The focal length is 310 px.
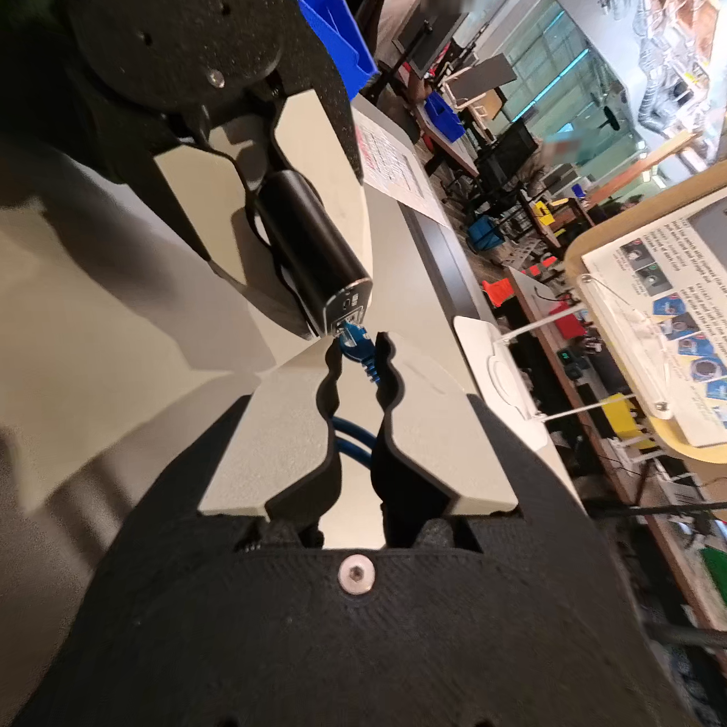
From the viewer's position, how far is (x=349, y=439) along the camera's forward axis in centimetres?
24.2

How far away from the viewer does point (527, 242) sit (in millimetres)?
3886

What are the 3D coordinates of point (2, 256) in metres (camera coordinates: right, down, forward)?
(-0.182, -0.054, 0.154)

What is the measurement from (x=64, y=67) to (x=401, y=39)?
7.021ft

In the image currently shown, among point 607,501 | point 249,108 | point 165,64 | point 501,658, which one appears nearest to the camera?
point 501,658

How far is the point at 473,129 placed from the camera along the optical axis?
13.974ft

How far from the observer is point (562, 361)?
1.478 metres

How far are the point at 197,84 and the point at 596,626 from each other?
186 mm

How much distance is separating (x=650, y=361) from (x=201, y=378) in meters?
0.514

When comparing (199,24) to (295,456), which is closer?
(295,456)

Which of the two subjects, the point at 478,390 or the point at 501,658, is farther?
the point at 478,390

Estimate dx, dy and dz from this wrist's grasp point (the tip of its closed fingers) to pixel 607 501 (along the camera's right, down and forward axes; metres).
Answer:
(1.160, 0.663, 1.301)

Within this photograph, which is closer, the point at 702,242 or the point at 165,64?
the point at 165,64

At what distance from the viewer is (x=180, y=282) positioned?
0.689 ft

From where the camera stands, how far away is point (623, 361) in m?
0.408

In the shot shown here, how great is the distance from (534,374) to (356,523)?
1.621 m

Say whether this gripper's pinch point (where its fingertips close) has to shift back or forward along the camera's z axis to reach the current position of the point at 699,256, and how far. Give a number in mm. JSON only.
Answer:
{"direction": "forward", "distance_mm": 236}

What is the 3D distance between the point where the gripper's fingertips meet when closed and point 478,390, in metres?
0.331

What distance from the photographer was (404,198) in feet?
1.802

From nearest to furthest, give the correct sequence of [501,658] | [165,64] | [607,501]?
[501,658] < [165,64] < [607,501]

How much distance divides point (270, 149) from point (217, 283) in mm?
125

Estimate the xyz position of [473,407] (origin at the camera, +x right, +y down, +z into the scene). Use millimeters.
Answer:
(32, 13, 90)

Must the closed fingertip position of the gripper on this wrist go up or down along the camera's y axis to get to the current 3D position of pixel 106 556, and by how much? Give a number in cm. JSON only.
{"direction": "down", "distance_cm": 4.4}

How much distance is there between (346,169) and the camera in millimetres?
134

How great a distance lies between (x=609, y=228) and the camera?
0.439 m

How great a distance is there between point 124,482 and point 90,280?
0.116m

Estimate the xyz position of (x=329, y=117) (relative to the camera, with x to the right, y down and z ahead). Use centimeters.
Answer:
(-1.4, -10.4, 12.9)
